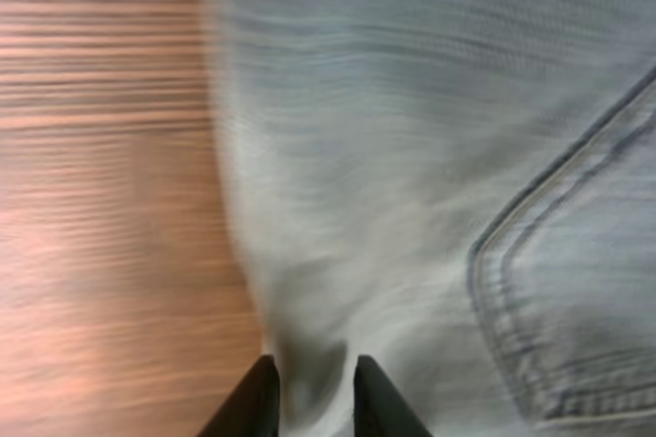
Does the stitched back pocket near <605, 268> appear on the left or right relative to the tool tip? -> Right, no doubt.
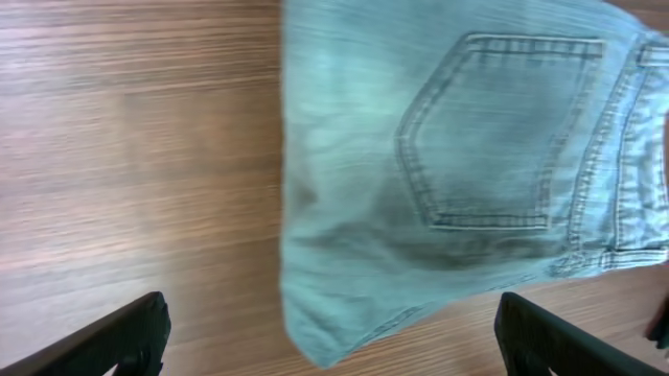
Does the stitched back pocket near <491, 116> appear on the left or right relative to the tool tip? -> Right, no doubt.
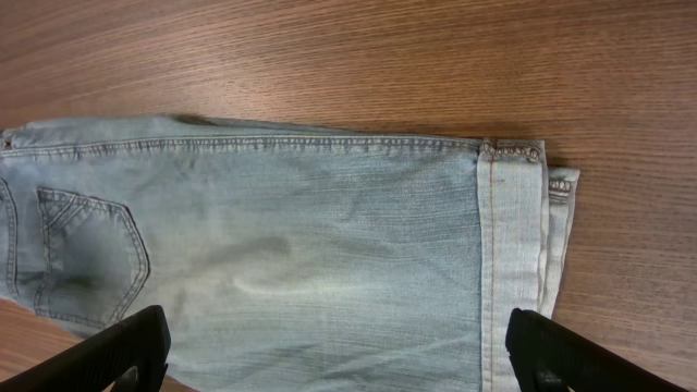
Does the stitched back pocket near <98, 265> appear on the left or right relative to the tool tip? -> Left, no doubt.
